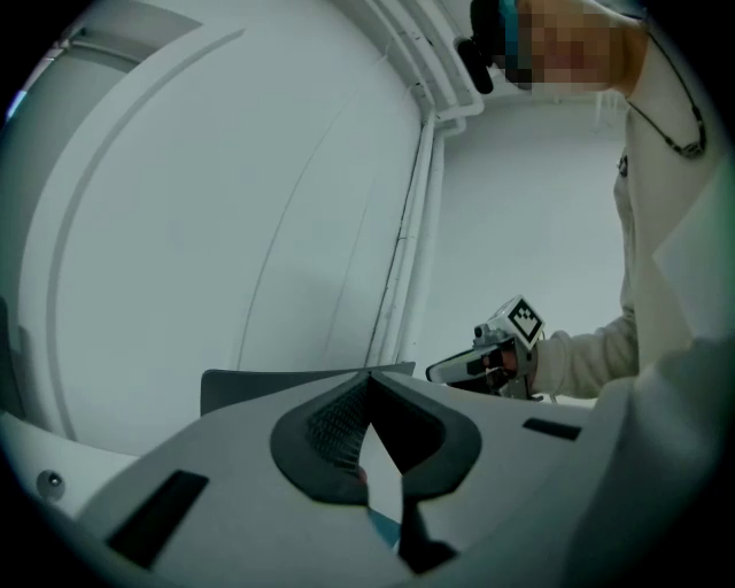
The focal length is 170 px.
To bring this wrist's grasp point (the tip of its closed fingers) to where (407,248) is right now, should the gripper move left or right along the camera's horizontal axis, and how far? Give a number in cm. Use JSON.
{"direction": "right", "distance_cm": 15.7}

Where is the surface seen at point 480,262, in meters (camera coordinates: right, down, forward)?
(0.632, -0.169, 0.897)

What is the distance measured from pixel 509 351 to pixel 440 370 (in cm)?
10.7

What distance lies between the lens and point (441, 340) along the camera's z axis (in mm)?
889

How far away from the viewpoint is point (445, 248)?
1026mm

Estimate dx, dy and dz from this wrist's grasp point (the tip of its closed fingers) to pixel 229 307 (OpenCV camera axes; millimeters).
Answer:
(-328, -18, 217)

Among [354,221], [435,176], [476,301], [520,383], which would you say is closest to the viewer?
[520,383]

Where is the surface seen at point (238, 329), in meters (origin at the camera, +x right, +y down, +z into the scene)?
(-0.312, 0.088, 0.344)

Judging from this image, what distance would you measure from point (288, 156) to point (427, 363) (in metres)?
1.067

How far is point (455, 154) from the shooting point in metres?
1.180

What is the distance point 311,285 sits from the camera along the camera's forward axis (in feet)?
1.631

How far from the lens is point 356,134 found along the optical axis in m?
0.559

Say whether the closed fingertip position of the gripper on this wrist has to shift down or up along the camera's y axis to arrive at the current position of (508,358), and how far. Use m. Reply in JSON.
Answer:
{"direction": "down", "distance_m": 0.045}

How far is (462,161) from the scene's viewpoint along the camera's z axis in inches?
44.59

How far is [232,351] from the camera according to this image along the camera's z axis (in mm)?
333

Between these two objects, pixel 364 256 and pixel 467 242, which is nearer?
pixel 364 256

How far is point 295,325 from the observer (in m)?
0.464

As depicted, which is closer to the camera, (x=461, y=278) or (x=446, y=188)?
(x=461, y=278)

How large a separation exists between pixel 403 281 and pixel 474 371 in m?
0.549

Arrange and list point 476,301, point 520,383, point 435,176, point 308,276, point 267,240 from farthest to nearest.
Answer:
1. point 435,176
2. point 476,301
3. point 308,276
4. point 267,240
5. point 520,383

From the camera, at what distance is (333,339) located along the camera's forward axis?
22.57 inches

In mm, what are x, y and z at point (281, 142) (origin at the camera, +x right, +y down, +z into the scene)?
(-247, -412, 360)

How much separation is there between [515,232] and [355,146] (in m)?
0.981

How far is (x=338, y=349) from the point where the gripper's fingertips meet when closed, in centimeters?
52.0

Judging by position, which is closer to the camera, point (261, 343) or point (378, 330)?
point (261, 343)

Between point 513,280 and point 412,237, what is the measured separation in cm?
60.6

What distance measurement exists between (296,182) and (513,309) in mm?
578
